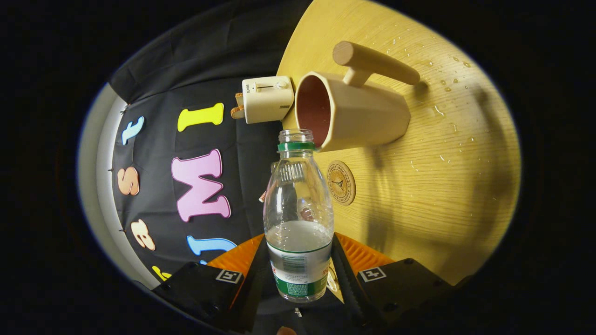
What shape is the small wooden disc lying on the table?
Round
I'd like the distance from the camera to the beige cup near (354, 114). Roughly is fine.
about 9 centimeters
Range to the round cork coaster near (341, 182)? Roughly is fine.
about 28 centimeters
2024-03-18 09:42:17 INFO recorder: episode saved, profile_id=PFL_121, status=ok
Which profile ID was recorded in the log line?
PFL_121
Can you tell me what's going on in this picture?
A gripper holds a clear plastic bottle near a wooden table with a beige mug-like container and a small toaster, while colourful letters decorate black fabric to the left.
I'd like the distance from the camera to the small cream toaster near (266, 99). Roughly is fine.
about 36 centimeters
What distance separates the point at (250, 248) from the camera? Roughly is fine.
about 11 centimeters
